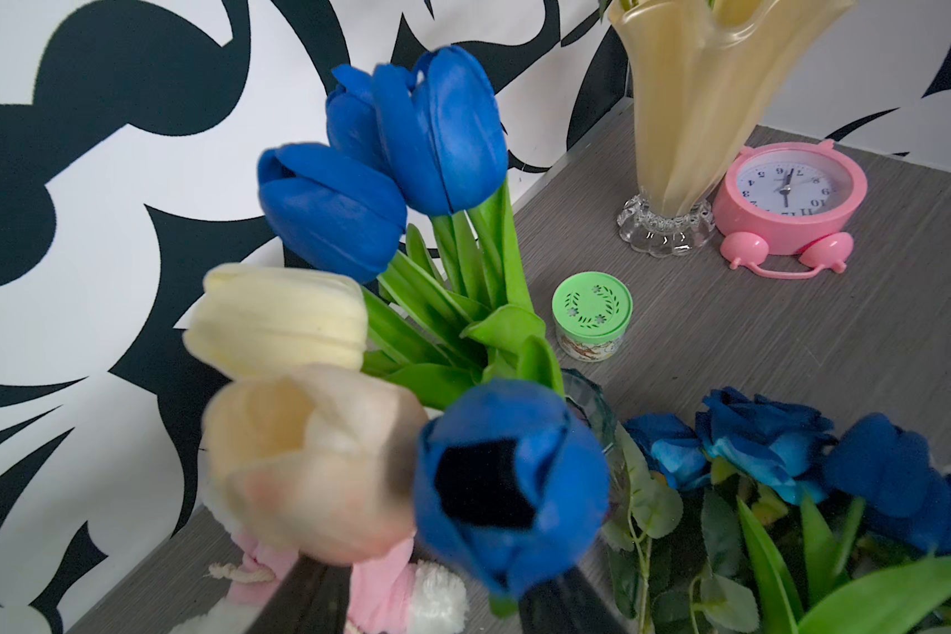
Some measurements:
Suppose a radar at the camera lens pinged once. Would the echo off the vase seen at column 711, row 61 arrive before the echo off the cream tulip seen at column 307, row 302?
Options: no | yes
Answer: no
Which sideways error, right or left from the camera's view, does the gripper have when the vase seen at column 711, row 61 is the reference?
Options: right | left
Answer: left
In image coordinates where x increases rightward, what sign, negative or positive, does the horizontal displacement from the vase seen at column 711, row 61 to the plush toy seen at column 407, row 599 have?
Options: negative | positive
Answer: negative
